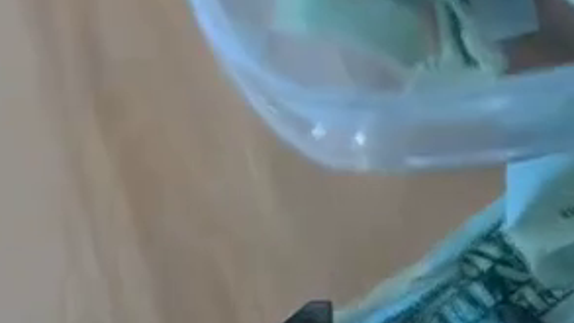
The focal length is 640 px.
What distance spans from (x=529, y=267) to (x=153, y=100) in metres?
0.086

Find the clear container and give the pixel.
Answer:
(516,114)

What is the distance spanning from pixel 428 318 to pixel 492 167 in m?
0.031

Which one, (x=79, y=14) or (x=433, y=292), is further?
(x=79, y=14)

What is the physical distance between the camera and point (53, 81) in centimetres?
15.3

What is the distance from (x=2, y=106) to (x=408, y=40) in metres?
0.095

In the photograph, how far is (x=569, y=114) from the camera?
0.102m

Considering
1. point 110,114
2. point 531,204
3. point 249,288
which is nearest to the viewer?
point 531,204

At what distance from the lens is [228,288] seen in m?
0.124

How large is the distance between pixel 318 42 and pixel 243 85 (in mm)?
18

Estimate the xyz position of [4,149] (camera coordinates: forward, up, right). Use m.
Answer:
(0.151, 0.002, -0.062)

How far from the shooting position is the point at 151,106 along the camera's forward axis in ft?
0.467

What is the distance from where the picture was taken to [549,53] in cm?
11.7

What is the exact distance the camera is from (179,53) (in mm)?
144

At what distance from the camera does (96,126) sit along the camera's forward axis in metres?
0.145

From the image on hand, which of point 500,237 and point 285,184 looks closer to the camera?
point 500,237

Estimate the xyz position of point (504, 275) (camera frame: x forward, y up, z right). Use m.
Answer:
(0.102, -0.019, 0.037)

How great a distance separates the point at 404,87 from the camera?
0.121 m
